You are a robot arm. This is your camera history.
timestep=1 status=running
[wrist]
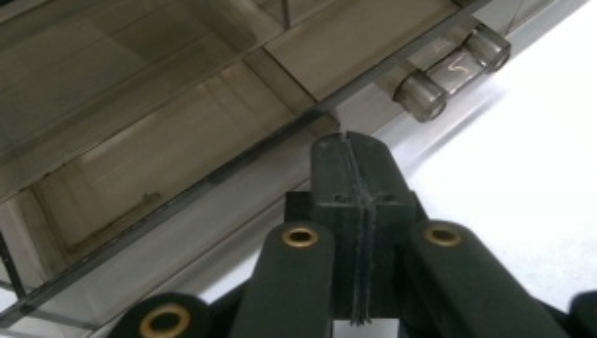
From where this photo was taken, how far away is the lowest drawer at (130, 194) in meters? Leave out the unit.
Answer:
0.116
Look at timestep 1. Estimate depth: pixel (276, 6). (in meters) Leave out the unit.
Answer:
0.088
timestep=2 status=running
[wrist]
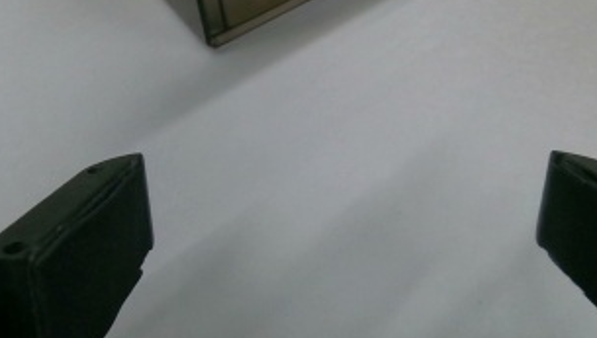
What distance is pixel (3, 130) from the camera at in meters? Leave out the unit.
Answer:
0.142
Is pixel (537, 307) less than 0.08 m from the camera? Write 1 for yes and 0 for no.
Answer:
0
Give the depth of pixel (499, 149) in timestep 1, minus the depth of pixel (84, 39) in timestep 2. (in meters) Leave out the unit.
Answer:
-0.038
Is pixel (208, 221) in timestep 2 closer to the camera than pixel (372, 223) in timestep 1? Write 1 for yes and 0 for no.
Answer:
0
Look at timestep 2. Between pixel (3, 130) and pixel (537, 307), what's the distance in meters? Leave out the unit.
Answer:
0.175
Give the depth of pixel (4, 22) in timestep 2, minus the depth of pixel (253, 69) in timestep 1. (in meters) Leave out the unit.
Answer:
0.031
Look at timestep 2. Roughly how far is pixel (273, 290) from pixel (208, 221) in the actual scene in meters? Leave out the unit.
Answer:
0.028
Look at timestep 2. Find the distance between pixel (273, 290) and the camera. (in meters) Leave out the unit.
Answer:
0.121
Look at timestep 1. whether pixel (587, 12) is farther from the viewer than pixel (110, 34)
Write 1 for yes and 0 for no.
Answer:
1
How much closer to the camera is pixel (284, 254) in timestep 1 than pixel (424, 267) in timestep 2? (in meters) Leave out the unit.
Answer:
0.058
